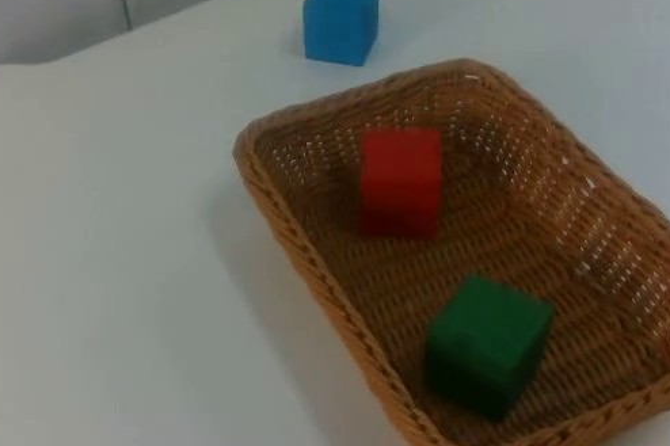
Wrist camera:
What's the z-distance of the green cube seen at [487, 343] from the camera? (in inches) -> 16.6 inches
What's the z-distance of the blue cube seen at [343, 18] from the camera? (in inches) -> 26.0 inches
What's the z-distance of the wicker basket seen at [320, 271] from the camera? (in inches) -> 18.1 inches
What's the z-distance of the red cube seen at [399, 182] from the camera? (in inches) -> 20.1 inches
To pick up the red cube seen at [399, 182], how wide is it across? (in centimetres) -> 5.1 centimetres
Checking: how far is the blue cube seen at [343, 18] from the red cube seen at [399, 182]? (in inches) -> 8.5 inches
